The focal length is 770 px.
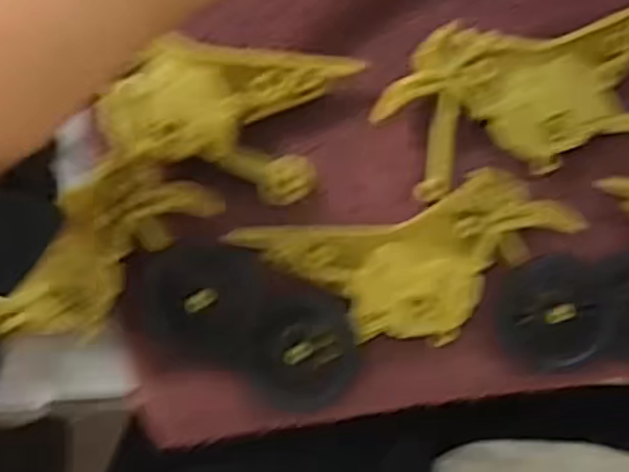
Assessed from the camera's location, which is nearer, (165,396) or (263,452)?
(165,396)

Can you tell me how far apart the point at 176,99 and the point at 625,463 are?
0.278 meters

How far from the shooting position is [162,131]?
254mm

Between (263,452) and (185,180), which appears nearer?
(185,180)

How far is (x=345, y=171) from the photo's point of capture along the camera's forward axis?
0.261m

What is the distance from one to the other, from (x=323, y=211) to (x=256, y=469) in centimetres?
19.0

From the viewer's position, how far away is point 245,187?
25.6 cm

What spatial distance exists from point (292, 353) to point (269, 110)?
0.078 metres

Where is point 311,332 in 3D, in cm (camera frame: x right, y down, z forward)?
(0.0, 3.1, 24.6)

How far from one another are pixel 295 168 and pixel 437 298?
6.2 cm

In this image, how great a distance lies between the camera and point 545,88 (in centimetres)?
25.1

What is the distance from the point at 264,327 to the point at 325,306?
2.0 cm

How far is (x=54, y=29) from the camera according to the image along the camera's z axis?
14.3cm

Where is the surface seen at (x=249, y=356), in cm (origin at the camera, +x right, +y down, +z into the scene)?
(-2.0, 3.8, 24.5)

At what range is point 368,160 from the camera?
0.261 metres

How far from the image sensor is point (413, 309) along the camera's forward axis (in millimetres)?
247

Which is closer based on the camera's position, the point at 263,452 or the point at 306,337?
the point at 306,337

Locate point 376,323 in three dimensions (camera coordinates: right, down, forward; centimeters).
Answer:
(2.0, 2.9, 24.7)

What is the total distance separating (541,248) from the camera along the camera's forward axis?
245 mm

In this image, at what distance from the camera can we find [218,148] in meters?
0.252

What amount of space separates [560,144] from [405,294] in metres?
0.071
